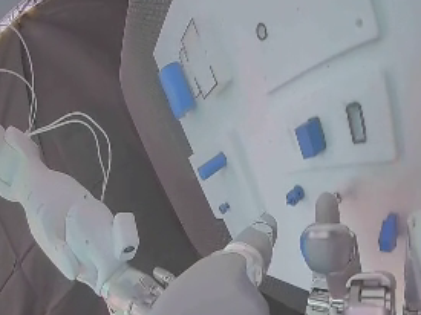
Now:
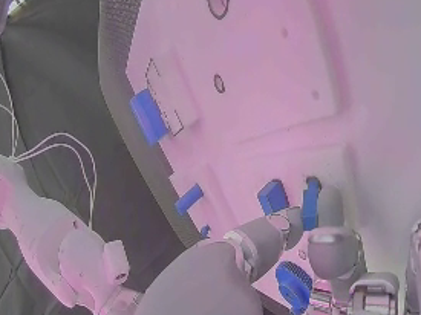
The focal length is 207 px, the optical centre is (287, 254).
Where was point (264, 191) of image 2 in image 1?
[302, 129]
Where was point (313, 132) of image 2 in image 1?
[353, 63]
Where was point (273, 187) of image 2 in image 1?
[310, 124]
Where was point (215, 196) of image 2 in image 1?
[238, 162]
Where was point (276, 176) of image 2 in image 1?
[313, 114]
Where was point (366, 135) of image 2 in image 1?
[403, 58]
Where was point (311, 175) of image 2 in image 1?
[352, 101]
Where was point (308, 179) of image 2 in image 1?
[348, 108]
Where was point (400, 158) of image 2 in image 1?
out of view
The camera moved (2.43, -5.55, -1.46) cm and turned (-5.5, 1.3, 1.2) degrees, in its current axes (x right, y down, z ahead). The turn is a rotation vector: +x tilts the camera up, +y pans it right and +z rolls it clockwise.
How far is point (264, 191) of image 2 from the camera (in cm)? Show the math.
Match in image 1: (302, 129)
Lens distortion: too large to triangulate
Estimated depth ≈ 15.3 cm
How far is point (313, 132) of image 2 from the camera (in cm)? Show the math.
Match in image 1: (353, 63)
Lens distortion: too large to triangulate
Estimated depth ≈ 12.0 cm
